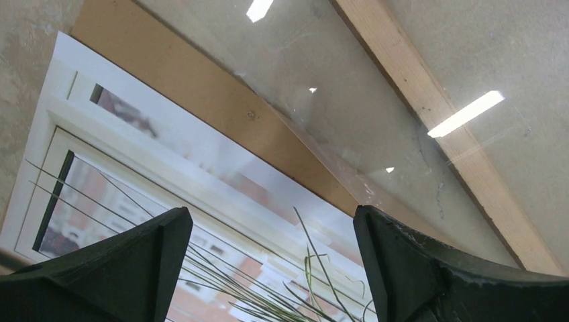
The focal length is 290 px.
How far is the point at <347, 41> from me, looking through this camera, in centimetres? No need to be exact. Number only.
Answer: 15
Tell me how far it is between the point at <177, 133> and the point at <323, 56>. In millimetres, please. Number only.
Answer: 98
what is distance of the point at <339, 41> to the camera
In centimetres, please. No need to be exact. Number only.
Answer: 15
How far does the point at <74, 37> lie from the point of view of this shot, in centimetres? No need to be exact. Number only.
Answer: 16
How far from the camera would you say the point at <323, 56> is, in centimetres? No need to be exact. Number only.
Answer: 16
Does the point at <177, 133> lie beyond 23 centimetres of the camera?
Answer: no
